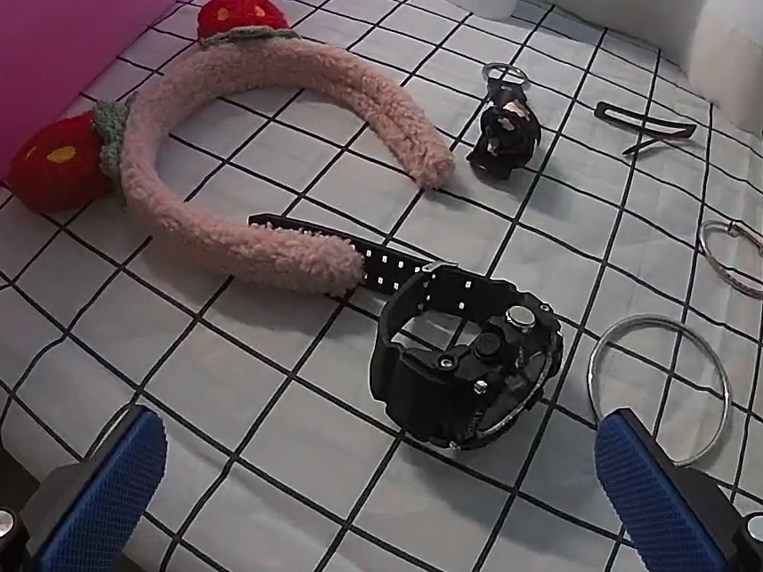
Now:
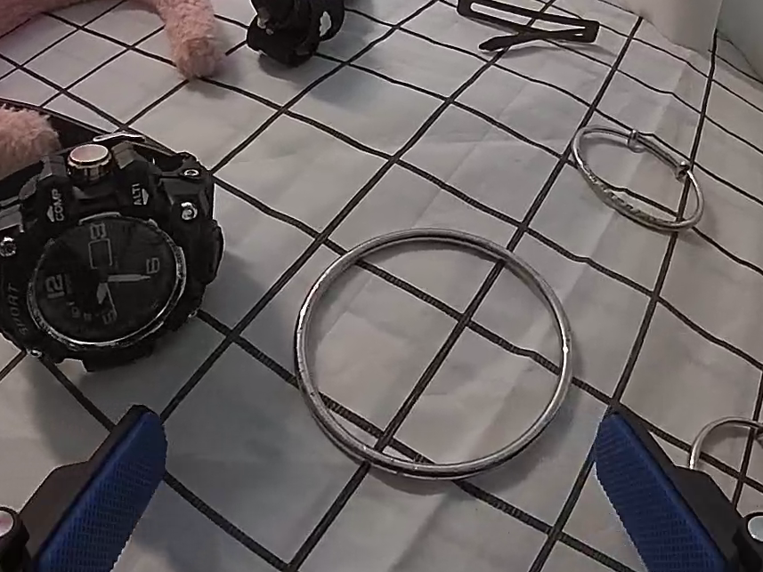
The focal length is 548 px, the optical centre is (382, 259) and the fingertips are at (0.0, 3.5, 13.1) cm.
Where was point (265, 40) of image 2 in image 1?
[488, 159]
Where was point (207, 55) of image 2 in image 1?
[449, 174]
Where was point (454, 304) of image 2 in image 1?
[663, 364]
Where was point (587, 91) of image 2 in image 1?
[696, 187]
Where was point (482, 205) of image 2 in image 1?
[662, 293]
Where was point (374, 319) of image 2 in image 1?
[625, 380]
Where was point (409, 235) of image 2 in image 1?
[630, 320]
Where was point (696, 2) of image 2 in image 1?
[758, 99]
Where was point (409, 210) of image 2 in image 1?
[623, 301]
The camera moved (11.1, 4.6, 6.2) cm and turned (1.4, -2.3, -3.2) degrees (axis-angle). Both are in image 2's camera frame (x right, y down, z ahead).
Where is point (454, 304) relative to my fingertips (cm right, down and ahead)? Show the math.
Same point in image 1: (663, 364)
Lens distortion: too large to triangulate
Depth ≈ 14.8 cm
Right of the camera = (x - centre x) · depth / focal length = (454 - 382) · 14.8 / 548 = 1.9 cm
Down from the camera = (y - centre y) · depth / focal length = (304 - 259) · 14.8 / 548 = 1.2 cm
Offset = (right, down, depth) - fingertips = (1.9, 1.2, 14.8) - (0.0, 3.5, 13.1) = (1.9, -2.3, 1.7) cm
Would the fingertips close on that exact spot? no
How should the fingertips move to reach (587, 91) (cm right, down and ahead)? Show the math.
Same point in image 1: (696, 187)
Lens distortion: too large to triangulate
Depth ≈ 21.3 cm
Right of the camera ≈ 8.7 cm
Down from the camera ≈ -7.1 cm
Offset = (right, down, depth) - fingertips = (8.7, -7.1, 21.3) - (0.0, 3.5, 13.1) = (8.7, -10.6, 8.2) cm
Would the fingertips close on that exact spot? no
